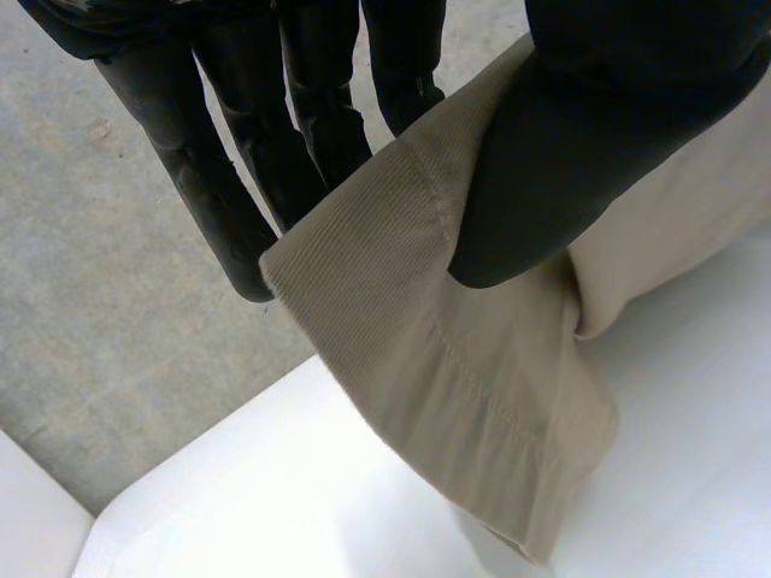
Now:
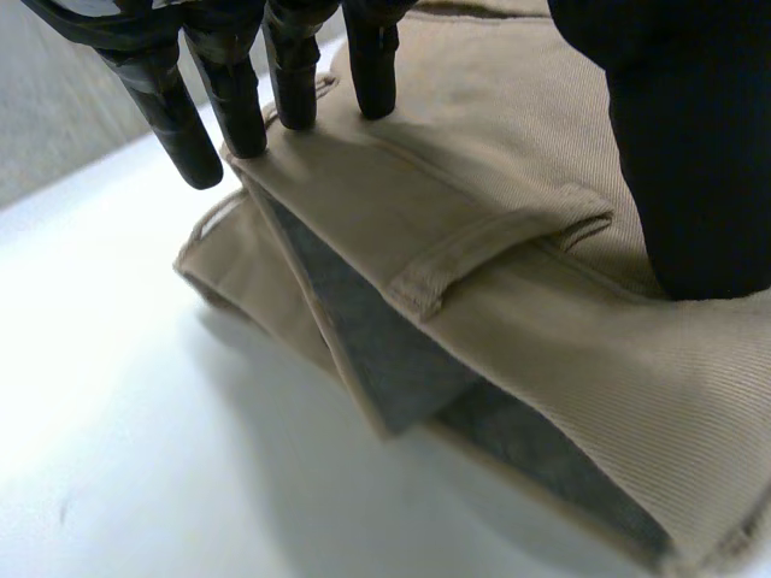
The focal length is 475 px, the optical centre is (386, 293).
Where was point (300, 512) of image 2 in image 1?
out of view
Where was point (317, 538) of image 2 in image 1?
out of view
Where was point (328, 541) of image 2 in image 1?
out of view
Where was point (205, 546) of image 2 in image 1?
out of view
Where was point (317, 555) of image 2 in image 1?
out of view
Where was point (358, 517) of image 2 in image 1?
out of view
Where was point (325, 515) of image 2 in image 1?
out of view
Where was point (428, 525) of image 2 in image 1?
out of view
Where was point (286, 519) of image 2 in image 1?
out of view
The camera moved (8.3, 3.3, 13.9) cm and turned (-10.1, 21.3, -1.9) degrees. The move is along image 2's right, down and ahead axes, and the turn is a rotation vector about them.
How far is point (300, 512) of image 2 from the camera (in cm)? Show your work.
Same point in image 1: out of view, so can't triangulate
Depth: about 23.9 cm
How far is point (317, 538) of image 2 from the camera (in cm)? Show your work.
Same point in image 1: out of view, so can't triangulate
Depth: about 22.8 cm
